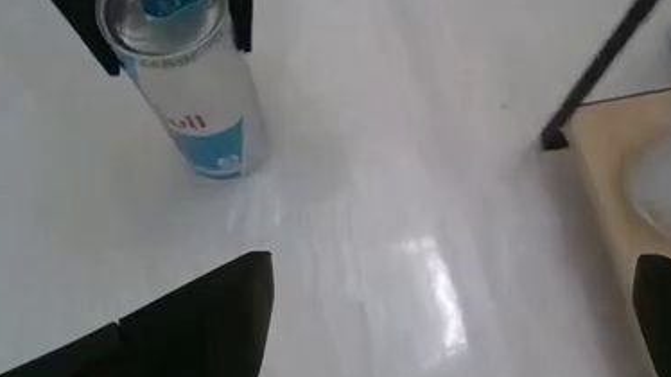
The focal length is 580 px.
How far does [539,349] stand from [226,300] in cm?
26.1

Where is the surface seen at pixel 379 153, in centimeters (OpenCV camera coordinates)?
(2.8, -2.2, 36.0)

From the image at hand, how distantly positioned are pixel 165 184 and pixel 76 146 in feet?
0.20

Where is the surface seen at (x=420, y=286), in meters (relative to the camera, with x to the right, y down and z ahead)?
(0.048, 0.054, 0.321)

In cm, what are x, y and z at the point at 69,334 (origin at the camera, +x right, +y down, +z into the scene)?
(-13.7, 7.6, 31.9)

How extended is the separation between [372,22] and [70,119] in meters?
0.20

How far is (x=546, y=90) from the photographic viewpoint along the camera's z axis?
0.37 m

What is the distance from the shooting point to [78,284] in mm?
332

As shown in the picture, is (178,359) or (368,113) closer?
(178,359)

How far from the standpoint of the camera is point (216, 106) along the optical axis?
0.913ft

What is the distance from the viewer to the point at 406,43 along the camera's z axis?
0.40 metres

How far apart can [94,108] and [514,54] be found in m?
0.28

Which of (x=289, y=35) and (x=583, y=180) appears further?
(x=289, y=35)

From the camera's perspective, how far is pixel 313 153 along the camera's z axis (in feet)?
1.19

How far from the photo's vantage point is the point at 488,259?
32.5cm

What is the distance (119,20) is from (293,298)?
0.16 metres

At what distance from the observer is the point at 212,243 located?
0.34m

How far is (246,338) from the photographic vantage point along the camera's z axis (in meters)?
0.10

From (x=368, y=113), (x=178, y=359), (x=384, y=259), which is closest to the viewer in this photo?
(x=178, y=359)

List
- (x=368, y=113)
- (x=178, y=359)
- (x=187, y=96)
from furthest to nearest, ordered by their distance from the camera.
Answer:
1. (x=368, y=113)
2. (x=187, y=96)
3. (x=178, y=359)

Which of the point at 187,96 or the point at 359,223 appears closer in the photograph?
the point at 187,96

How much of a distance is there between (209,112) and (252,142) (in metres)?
0.05

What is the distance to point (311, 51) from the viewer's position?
0.40 metres
